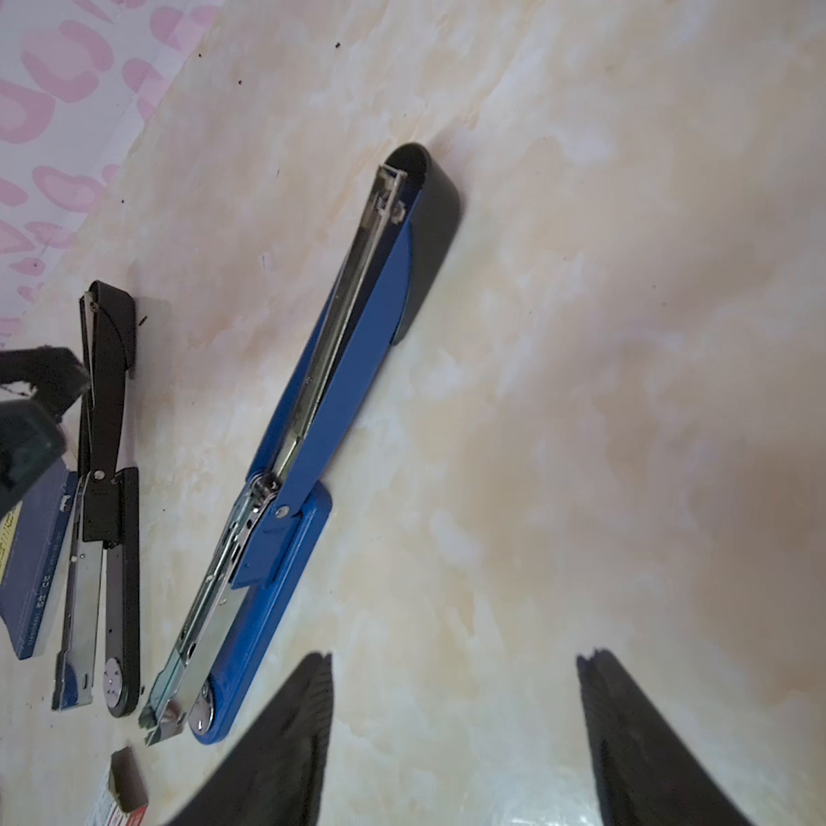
Question: hmm, the black stapler at (104, 465)... left of my hand or right?
Answer: left

Question: fingertips to the black stapler at (104, 465), forward component along the gripper's pointing direction only?
Answer: 21.6 cm

